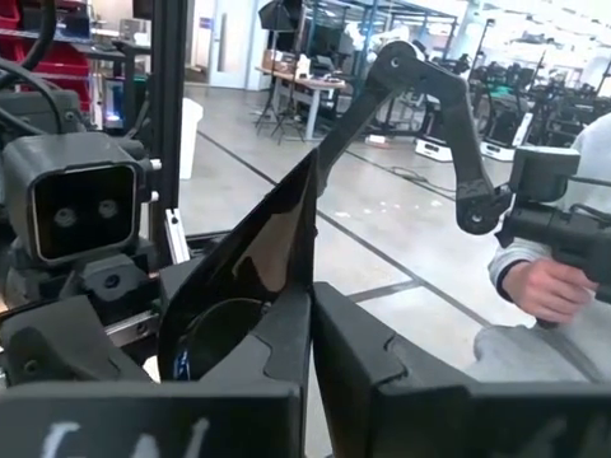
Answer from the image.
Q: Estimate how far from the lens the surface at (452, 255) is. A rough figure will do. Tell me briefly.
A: The camera is separated from the surface at (452, 255) by 3.0 m.
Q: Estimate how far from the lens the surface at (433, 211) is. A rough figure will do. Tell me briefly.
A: The camera is separated from the surface at (433, 211) by 3.8 m.
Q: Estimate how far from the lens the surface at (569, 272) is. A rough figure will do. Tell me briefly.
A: The camera is separated from the surface at (569, 272) by 0.5 m.
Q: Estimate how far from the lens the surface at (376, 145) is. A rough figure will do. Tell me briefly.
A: The camera is separated from the surface at (376, 145) by 5.8 m.
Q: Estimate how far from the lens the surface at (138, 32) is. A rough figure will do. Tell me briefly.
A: The camera is separated from the surface at (138, 32) by 3.7 m.
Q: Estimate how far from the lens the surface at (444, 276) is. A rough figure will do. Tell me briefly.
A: The camera is separated from the surface at (444, 276) by 2.7 m.
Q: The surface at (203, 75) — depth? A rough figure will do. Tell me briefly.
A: From the viewpoint of this photo, the surface at (203, 75) is 6.0 m away.
